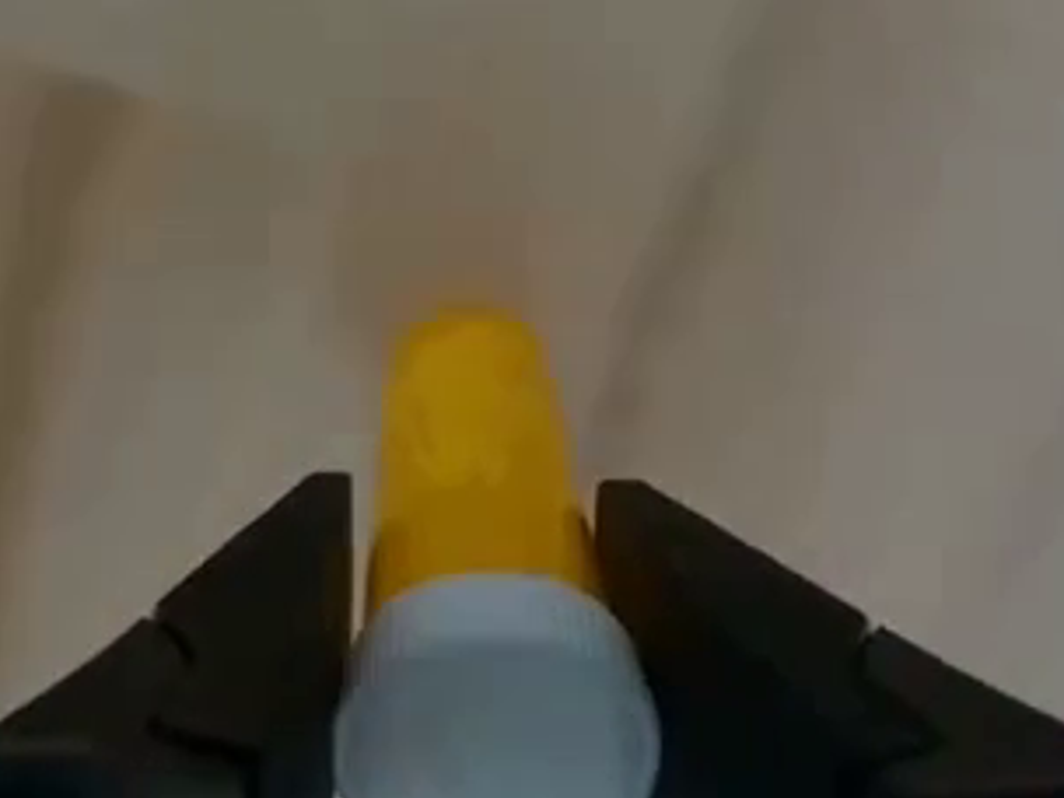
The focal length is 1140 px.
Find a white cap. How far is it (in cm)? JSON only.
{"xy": [495, 726], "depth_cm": 8.0}
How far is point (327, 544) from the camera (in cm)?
8.9
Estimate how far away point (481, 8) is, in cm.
14.1
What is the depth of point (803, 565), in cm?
18.0
